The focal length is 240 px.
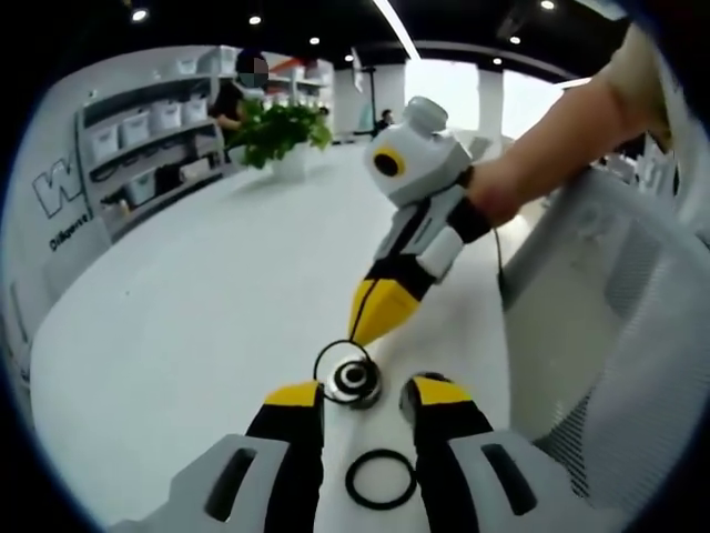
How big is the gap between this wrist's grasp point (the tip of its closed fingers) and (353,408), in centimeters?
6.2

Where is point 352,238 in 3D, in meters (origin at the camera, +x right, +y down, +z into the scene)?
(-0.017, -0.056, 0.375)

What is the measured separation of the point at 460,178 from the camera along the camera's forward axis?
0.18m

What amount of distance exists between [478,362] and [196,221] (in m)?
0.71

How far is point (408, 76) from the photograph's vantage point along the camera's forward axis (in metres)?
3.63

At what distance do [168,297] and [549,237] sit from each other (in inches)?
21.12

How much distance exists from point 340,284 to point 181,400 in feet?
0.73

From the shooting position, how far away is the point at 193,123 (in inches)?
54.57

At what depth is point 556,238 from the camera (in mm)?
207

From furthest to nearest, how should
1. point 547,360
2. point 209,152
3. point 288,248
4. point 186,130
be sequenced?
point 209,152
point 186,130
point 288,248
point 547,360

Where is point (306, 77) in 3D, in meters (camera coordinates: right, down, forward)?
(-0.910, -3.172, 2.762)

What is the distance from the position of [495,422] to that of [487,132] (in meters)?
5.41

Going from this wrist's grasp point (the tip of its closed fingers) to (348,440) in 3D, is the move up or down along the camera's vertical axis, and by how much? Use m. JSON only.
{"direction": "down", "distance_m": 0.061}

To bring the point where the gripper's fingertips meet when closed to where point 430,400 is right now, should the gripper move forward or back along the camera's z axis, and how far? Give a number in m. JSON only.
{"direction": "back", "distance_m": 0.031}

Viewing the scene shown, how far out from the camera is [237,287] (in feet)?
0.94

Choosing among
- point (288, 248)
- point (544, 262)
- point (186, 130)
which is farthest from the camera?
point (186, 130)

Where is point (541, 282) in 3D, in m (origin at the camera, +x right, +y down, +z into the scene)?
(0.212, 0.011, 0.221)

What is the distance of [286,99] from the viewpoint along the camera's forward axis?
2.67 m

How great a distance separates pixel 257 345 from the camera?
0.21m

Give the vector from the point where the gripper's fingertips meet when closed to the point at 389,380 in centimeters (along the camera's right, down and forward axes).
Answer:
(1.9, 2.9, 6.4)

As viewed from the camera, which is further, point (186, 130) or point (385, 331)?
point (186, 130)

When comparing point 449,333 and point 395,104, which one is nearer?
point 449,333

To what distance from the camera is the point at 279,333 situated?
0.22 meters

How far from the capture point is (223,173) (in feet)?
6.53

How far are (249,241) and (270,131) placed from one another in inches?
17.63

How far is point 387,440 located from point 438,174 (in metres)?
0.20

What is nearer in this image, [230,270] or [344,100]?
[230,270]
